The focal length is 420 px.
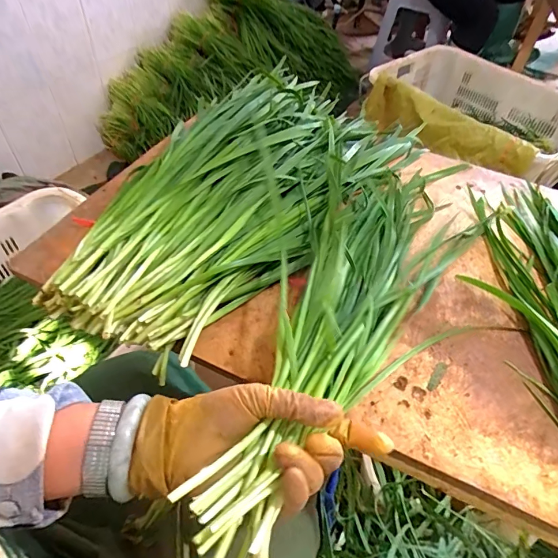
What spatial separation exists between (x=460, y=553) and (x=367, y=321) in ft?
1.435

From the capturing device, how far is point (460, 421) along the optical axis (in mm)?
353

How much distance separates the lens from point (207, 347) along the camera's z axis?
0.385m

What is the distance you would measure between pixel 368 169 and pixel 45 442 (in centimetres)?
46.2

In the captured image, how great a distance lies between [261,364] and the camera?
383mm

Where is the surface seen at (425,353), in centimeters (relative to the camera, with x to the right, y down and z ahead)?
(13.8, 7.0, 39.2)

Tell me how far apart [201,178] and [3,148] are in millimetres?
1099

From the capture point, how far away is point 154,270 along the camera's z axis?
0.387 meters

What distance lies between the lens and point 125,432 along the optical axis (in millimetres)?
276

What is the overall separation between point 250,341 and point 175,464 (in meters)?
0.148

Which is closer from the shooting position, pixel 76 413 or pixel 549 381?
pixel 76 413

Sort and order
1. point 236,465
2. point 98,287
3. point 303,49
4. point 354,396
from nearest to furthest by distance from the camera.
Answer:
point 236,465
point 354,396
point 98,287
point 303,49

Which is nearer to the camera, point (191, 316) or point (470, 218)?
point (191, 316)

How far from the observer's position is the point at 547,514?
1.013 ft

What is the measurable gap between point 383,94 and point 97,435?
4.423 feet

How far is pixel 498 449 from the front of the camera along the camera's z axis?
339mm

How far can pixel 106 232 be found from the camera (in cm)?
40.5

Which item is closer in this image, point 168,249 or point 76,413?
point 76,413

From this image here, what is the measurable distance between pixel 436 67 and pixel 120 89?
1.103 meters

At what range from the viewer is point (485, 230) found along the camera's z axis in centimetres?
50.6

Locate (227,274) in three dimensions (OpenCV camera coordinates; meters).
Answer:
(-0.049, -0.005, 0.399)

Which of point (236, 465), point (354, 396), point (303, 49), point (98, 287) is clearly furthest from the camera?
point (303, 49)

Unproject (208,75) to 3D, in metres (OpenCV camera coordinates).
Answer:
(-0.252, -0.735, 1.504)
